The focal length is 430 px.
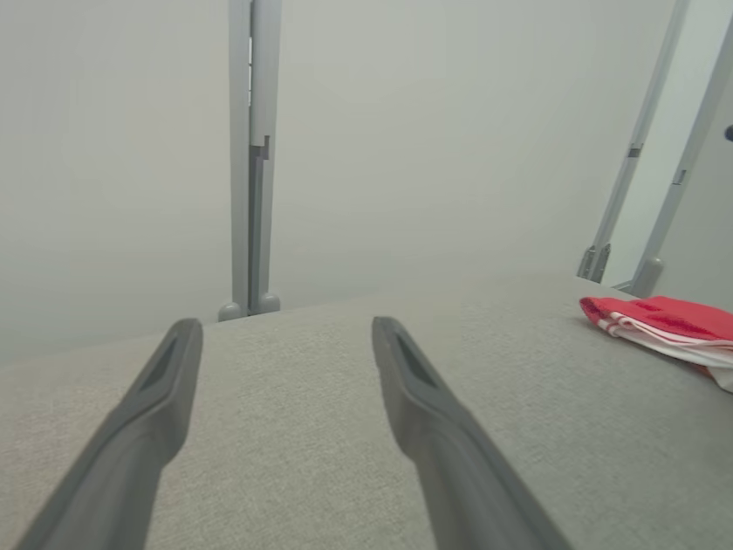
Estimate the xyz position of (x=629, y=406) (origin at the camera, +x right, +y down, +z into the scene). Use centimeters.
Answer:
(18.3, 9.3, 32.4)

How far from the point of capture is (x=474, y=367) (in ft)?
1.131

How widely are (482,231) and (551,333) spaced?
1.918 ft

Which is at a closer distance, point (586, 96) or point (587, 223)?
point (586, 96)

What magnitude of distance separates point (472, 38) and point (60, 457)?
2.709ft

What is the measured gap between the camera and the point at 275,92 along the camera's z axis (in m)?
0.608

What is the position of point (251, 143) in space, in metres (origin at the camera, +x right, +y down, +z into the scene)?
(-0.165, -0.191, 0.616)

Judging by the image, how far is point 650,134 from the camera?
1155 millimetres

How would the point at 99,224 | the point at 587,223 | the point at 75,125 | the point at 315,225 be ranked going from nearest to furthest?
the point at 75,125 < the point at 99,224 < the point at 315,225 < the point at 587,223

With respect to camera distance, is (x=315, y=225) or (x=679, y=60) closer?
(x=315, y=225)

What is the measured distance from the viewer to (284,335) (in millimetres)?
366

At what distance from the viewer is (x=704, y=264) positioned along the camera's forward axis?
1.119 m

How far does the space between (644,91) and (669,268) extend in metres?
0.427

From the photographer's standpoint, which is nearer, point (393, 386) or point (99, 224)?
point (393, 386)

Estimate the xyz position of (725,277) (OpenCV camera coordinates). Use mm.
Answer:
(816, 7, 1093)

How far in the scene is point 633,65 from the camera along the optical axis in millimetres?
1046

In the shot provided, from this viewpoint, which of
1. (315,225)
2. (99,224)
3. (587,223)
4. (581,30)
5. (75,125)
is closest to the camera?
(75,125)

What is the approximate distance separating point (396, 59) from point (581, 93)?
1.609 feet

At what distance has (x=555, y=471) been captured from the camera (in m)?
0.251

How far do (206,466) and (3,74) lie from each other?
47.2 cm

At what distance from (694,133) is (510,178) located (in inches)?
18.89

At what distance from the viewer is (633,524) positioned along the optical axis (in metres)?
0.228

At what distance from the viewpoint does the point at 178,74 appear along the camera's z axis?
1.682ft
